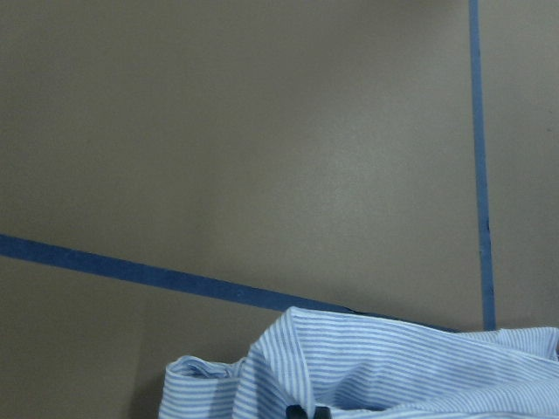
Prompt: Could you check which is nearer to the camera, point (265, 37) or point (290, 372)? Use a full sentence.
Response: Of point (265, 37) and point (290, 372), the camera is closer to point (290, 372).

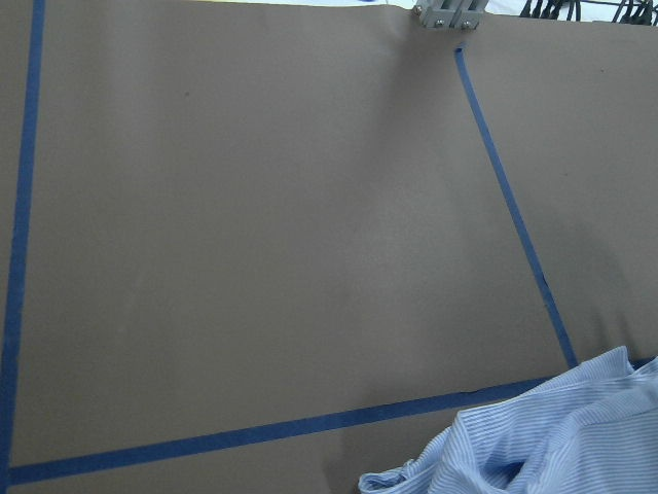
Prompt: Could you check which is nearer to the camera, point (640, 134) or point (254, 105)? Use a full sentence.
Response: Of point (640, 134) and point (254, 105), the camera is closer to point (254, 105).

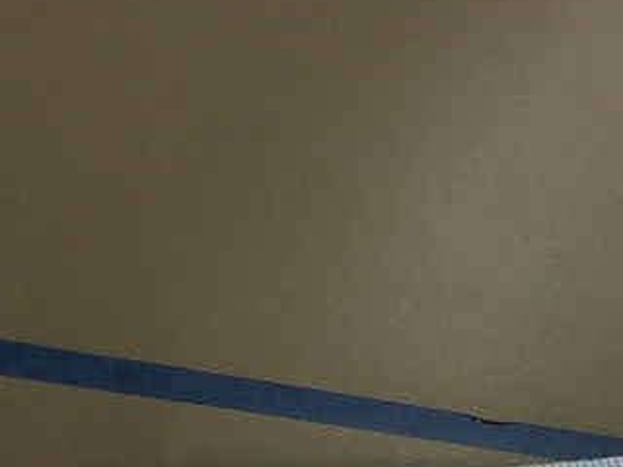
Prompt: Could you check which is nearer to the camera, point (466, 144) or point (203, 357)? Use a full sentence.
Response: Of point (466, 144) and point (203, 357), the camera is closer to point (203, 357).

